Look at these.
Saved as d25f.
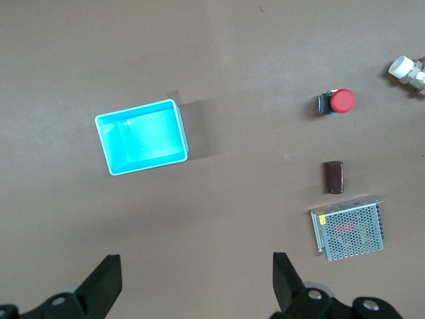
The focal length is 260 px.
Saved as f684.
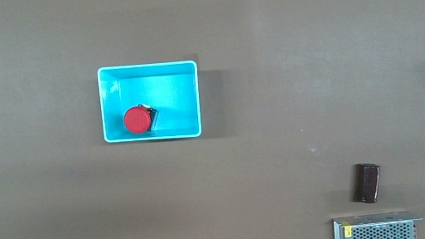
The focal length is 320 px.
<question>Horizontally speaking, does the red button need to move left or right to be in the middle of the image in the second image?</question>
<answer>right</answer>
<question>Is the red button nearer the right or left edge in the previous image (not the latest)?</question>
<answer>right</answer>
